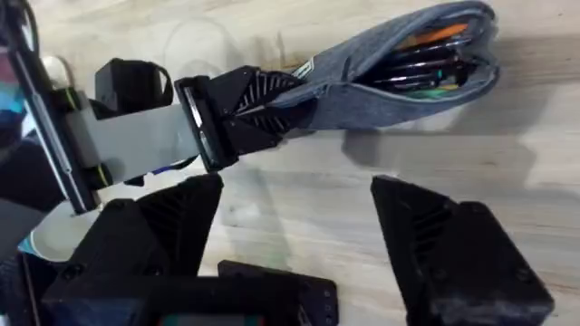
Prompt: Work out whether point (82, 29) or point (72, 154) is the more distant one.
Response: Point (82, 29).

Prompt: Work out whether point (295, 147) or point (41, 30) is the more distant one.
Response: Point (41, 30).

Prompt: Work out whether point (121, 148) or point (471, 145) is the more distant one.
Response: Point (471, 145).

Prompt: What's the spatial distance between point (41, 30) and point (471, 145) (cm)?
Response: 78.9 cm.

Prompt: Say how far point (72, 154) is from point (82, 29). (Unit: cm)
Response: 47.7 cm.

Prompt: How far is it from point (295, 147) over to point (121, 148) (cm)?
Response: 21.9 cm.

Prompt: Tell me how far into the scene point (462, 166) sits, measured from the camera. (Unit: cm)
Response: 35.1 cm.

